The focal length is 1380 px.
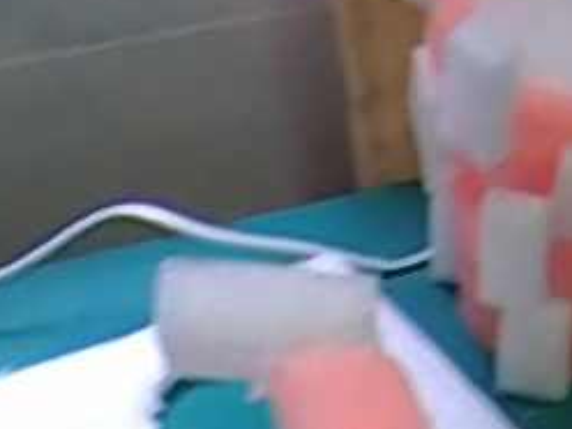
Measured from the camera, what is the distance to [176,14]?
2.446ft

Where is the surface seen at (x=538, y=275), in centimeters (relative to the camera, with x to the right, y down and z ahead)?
(9.5, 2.3, 51.2)

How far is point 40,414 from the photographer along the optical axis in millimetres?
544

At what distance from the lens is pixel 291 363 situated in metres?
0.36

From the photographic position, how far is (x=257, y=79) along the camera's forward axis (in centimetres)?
76.0

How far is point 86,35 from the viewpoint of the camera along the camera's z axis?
742 mm

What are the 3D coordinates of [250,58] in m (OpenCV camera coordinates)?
(-0.018, -0.083, 0.758)

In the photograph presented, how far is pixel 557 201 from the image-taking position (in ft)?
1.63

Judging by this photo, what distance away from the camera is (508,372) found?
0.54m

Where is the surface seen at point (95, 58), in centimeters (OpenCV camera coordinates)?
(-9.7, -8.0, 74.7)

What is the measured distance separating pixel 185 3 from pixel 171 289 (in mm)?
392

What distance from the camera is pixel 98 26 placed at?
2.427 feet

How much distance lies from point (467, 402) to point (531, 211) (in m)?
0.08

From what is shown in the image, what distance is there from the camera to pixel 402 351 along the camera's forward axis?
54.4 cm
